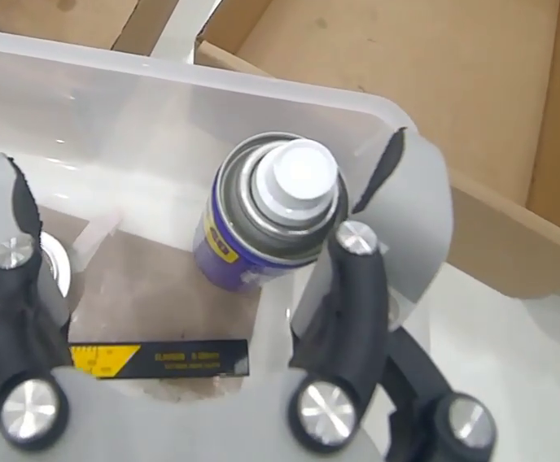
(1) Camera-to-spray can @ (266, 215) range (centimetres)? Round it. Leave out the unit.
Solution: 12
(2) How far away does the spot at (356, 23) sit from the point where this was shot (centimetres)? Round it. Leave out the unit.
Solution: 27
(3) What's the range from the camera to the spot at (133, 146) (centimetres)? Round it. Leave out the unit.
Solution: 18
(4) distance camera the spot at (61, 92)
In centimetres, please. Round it. Leave out the unit.
Solution: 13
